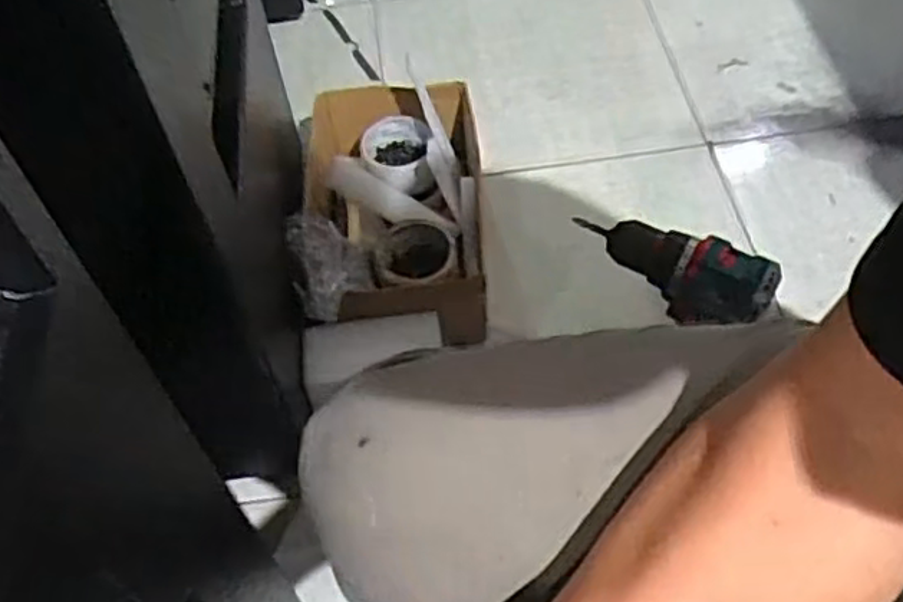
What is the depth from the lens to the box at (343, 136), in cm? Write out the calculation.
Edge pixels: (445, 81), (445, 345)
Actual size across the line of sight ≈ 30.0 cm
Apparent size = 345 − 81 = 264 px
Focal length ≈ 880 px
Distance from the camera = focal length × actual size / apparent size = 880 × 30.0 / 264 = 100.0 cm
